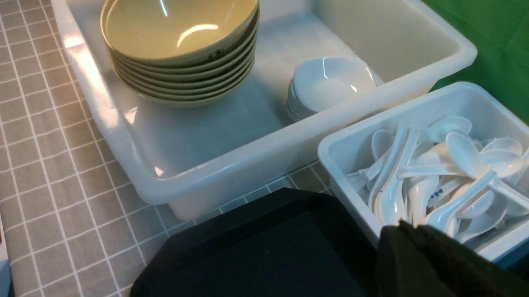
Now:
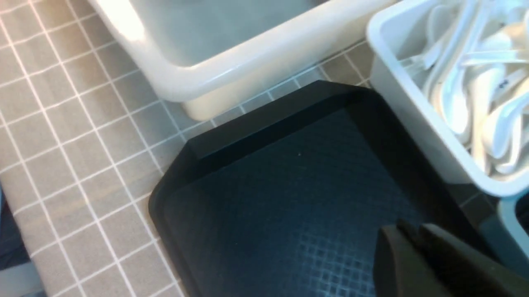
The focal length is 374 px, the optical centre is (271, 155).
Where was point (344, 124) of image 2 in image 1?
[307, 225]
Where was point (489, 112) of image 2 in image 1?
[425, 216]
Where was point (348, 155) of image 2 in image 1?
[310, 253]
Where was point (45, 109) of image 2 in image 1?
[58, 210]
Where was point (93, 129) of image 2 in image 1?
[94, 227]
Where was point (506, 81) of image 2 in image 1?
[441, 190]
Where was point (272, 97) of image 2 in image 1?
[246, 201]
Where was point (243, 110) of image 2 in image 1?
[221, 211]
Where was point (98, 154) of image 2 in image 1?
[95, 249]
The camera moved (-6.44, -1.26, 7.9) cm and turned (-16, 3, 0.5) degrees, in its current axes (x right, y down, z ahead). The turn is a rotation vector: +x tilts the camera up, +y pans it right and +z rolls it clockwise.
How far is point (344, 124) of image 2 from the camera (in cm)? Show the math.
In image 1: (307, 225)
Lens distortion: small
Corrected for the turn = (307, 225) rotated by (16, -3, -0.5) degrees = (287, 119)
Disparity in x = 287 - 344 = -57 px
Pixels from centre = 287 - 271 = 16 px
Depth = (focal length * move right - pixels from centre * move ahead) / disparity = (374 * (-6.44) - 16 * 7.9) / (-57) = (-2408.56 - 126.4) / (-57) = -2534.96 / (-57) = 44.5 cm
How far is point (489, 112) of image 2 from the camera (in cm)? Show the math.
In image 1: (425, 216)
Lens distortion: small
Corrected for the turn = (425, 216) rotated by (16, -3, -0.5) degrees = (402, 109)
Disparity in x = 402 - 489 = -87 px
Pixels from centre = 402 - 271 = 131 px
Depth = (focal length * move right - pixels from centre * move ahead) / disparity = (374 * (-6.44) - 131 * 7.9) / (-87) = (-2408.56 - 1034.9) / (-87) = -3443.46 / (-87) = 39.6 cm
